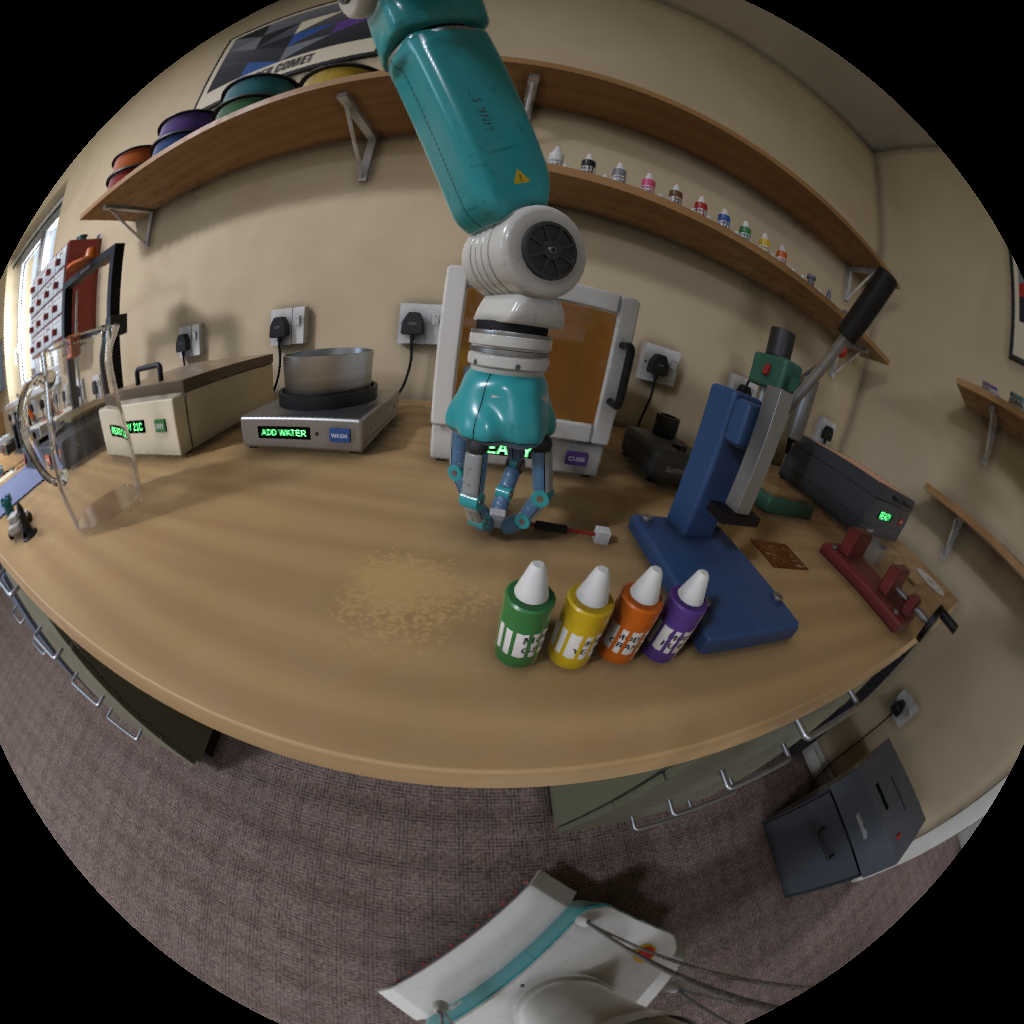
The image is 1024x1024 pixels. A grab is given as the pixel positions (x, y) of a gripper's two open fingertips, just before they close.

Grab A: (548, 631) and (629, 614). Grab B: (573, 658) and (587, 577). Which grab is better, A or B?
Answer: B

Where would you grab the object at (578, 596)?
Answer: [[564, 570], [593, 666]]

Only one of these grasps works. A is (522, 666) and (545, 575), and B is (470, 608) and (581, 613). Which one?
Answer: A

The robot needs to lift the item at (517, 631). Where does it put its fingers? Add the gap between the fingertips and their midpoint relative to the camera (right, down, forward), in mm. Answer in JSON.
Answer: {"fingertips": [[493, 595], [561, 623]], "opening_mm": 40, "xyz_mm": [8, 51, 173]}

